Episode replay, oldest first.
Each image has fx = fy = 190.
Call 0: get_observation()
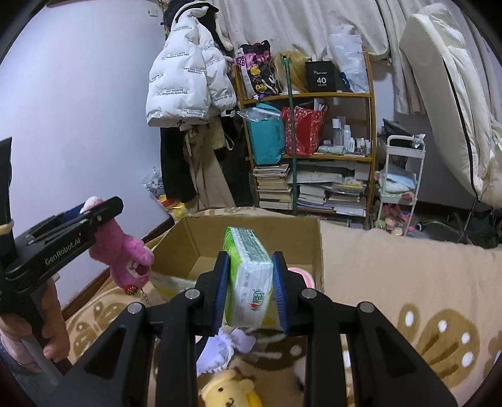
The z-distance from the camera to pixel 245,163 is 119 centimeters.
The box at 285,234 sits 32 centimeters from the camera.
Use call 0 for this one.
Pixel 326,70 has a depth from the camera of 70 centimeters.
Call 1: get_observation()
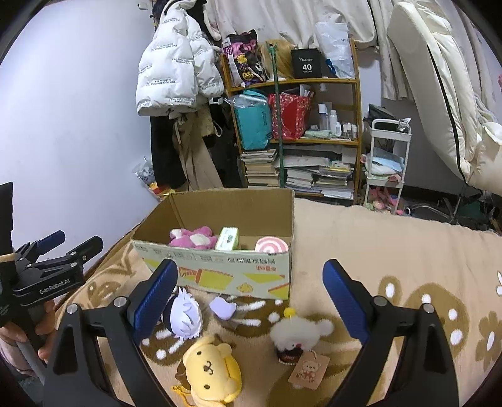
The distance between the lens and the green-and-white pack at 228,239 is 29 centimeters.
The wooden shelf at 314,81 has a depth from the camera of 76 centimeters.
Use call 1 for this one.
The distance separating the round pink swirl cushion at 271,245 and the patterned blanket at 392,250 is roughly 25 centimeters.
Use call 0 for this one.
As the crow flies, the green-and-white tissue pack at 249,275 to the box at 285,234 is 23 centimeters.
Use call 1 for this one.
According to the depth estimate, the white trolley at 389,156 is 78 centimeters from the camera.
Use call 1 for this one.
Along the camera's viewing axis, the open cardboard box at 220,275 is 26 centimeters out.
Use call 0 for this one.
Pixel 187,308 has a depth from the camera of 7 centimeters.
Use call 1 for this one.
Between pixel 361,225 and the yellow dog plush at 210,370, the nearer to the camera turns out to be the yellow dog plush at 210,370.
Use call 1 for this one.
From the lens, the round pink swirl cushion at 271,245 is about 29 centimeters away.
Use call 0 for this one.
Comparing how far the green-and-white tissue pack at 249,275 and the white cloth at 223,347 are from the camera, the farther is the white cloth.
